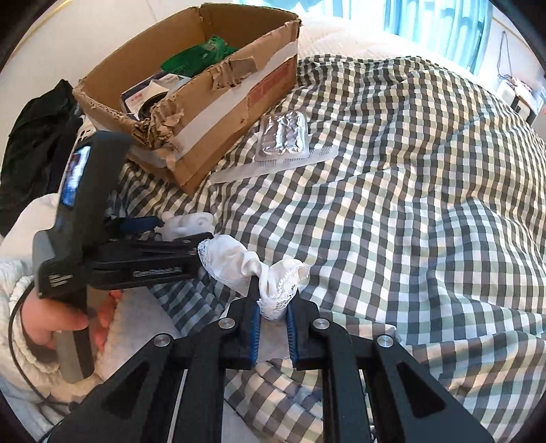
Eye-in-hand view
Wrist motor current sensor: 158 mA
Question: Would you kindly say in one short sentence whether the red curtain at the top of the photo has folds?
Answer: The curtain at the top does have folds, but it is light blue rather than red.

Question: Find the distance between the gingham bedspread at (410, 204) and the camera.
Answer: Approximately 19.7 cm.

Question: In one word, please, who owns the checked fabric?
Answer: Unknown

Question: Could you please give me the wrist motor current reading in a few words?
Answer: It reads 158 mA.

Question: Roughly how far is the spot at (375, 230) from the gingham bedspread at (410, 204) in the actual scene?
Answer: Around 5.9 cm, point to point.

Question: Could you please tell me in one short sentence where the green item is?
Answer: The green item is in the open cardboard box.

